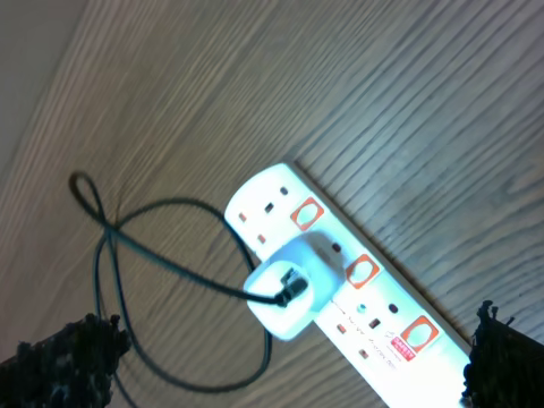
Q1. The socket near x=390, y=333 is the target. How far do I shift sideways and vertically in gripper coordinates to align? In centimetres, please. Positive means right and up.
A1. (6.1, -10.9)

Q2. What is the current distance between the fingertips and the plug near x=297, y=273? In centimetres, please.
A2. 13.4

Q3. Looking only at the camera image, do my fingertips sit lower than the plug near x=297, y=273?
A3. yes

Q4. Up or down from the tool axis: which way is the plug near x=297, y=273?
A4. down

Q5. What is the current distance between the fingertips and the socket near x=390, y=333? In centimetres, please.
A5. 17.0

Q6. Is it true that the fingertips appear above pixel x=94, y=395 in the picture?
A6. yes

